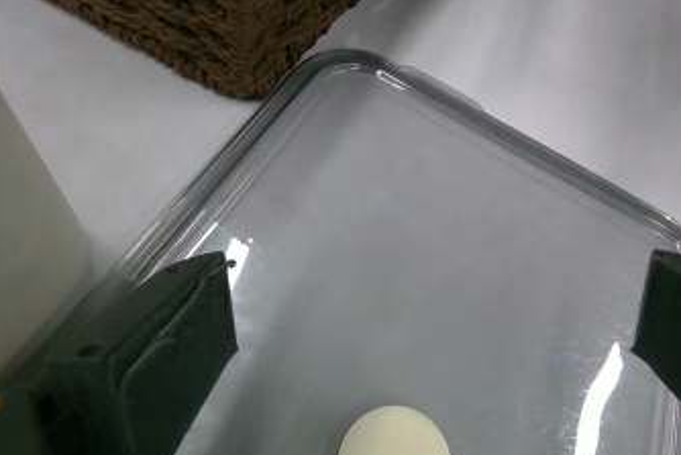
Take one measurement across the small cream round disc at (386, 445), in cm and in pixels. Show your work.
Physical span ≈ 3.2 cm
Opposite edges: (341, 445), (445, 445)
Span in pixels = 445 − 341 = 104 px
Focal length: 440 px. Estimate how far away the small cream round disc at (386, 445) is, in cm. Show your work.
Distance from the camera = focal length × physical span / span in pixels = 440 × 3.2 / 104 = 13.5 cm
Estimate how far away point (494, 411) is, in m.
0.150
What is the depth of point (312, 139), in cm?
17.7
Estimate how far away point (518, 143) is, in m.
0.205
